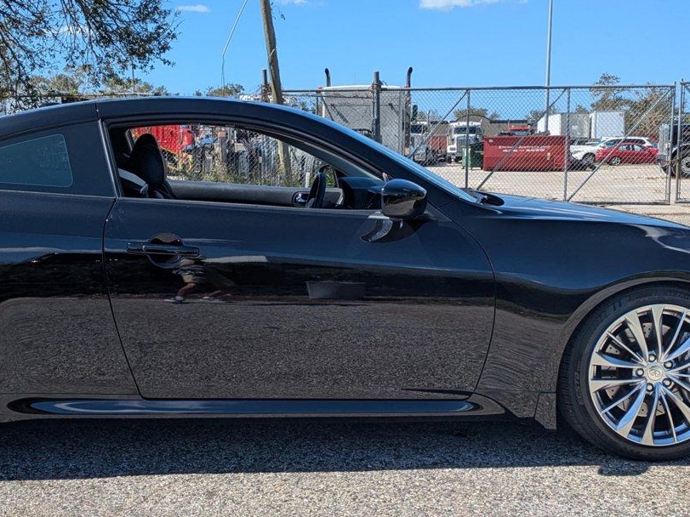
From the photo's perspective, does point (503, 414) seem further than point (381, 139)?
No

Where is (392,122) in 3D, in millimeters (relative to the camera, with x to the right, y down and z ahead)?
(863, -2536, 17500)

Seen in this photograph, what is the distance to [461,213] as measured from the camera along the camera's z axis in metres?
3.68

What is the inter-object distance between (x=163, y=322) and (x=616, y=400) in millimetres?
1764

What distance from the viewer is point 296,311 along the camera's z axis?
347 cm

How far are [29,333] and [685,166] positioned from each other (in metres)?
20.3

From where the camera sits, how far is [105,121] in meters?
3.62

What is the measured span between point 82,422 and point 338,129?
1.57m

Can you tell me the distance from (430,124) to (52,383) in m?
13.8

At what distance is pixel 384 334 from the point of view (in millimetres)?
3525

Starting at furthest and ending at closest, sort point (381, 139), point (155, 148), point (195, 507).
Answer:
1. point (381, 139)
2. point (155, 148)
3. point (195, 507)

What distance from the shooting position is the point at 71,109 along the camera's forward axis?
361 cm

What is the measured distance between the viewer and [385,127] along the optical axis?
17.6m

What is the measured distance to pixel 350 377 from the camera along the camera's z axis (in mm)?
3540

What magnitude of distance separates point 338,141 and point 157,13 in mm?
14551

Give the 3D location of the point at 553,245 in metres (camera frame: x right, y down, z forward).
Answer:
(0.79, -0.05, 3.67)

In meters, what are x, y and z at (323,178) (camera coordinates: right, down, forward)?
(-0.10, -0.36, 4.15)

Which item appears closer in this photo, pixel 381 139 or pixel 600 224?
pixel 600 224

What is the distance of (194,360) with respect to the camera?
3.44m

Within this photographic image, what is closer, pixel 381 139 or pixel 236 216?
pixel 236 216

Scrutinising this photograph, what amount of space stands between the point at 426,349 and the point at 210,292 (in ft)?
2.78

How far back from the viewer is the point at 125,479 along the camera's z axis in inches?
136

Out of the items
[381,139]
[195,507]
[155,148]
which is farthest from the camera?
[381,139]
